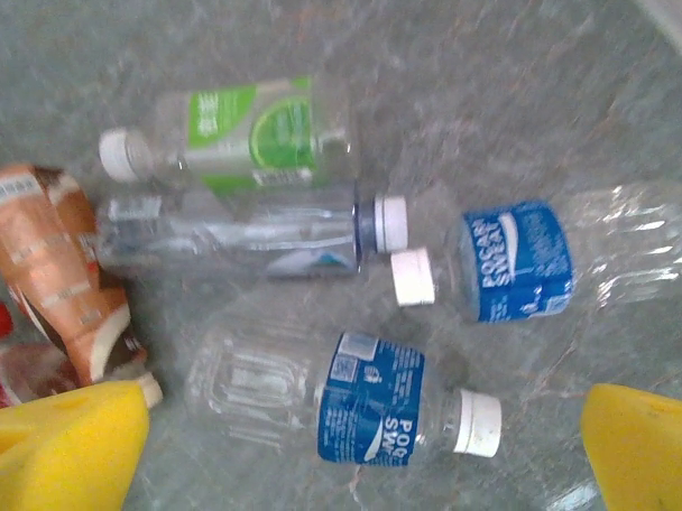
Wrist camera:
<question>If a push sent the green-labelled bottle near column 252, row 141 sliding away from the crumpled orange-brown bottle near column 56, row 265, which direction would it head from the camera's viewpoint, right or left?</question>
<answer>right</answer>
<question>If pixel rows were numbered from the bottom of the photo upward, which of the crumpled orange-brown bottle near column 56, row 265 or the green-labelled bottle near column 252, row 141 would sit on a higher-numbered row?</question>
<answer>the green-labelled bottle</answer>
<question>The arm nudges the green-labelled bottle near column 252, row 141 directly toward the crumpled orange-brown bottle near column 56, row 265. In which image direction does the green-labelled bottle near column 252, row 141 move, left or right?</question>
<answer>left</answer>
